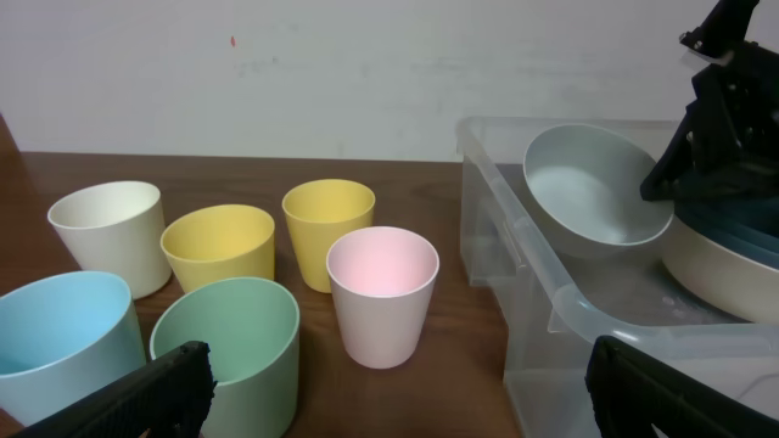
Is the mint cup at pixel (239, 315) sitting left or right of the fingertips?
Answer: left
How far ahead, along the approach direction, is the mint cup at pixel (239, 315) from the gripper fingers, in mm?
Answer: 129 millimeters
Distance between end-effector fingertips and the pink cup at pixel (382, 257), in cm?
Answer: 20.9 centimeters
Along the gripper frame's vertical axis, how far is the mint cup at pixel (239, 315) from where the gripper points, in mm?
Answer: down by 94 millimeters
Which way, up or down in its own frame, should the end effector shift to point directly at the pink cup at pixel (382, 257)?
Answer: down
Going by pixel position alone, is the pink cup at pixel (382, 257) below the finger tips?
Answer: no
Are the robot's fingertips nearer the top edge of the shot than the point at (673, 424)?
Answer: yes
